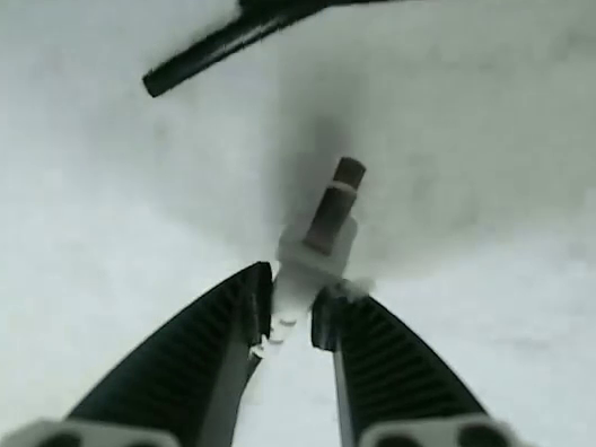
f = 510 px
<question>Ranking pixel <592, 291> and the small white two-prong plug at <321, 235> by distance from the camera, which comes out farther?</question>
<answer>pixel <592, 291></answer>
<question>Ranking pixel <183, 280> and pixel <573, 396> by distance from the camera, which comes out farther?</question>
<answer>pixel <573, 396></answer>
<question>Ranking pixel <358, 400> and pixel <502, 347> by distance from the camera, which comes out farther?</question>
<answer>pixel <502, 347></answer>
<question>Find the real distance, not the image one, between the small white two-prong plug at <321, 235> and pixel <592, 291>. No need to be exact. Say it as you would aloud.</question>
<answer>three inches</answer>
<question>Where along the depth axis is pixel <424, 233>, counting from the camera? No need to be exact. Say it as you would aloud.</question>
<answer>five inches</answer>
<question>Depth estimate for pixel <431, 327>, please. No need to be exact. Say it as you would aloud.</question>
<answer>six inches</answer>
